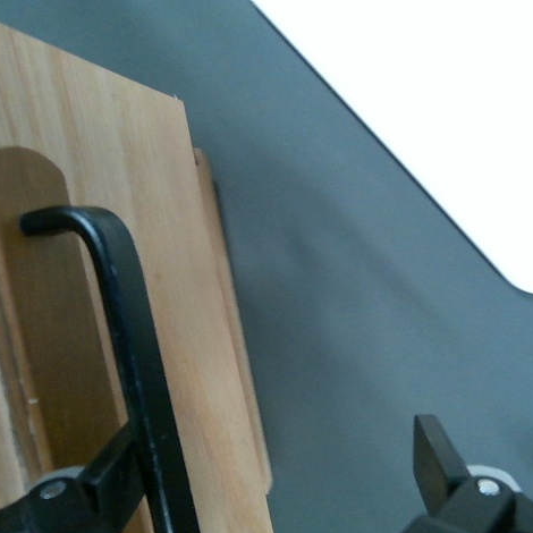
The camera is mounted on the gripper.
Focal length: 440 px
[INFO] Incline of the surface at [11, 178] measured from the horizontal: 86°
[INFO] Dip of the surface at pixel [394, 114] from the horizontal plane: 2°
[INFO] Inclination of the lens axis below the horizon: 62°
